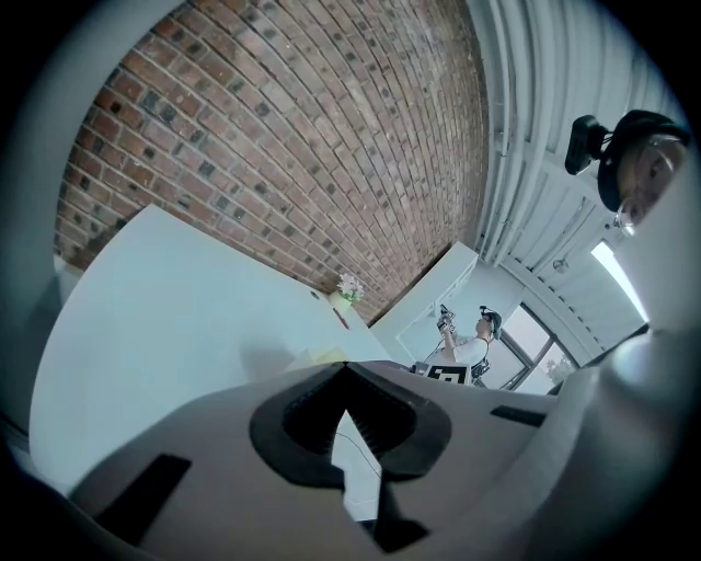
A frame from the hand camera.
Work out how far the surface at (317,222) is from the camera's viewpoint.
Approximately 65.9 cm.
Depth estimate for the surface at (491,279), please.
Approximately 210.7 cm.
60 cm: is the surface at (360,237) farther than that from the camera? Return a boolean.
True
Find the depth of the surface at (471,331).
Approximately 203.2 cm.
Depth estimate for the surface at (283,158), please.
Approximately 43.4 cm.
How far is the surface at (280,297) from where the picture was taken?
Approximately 53.9 cm.
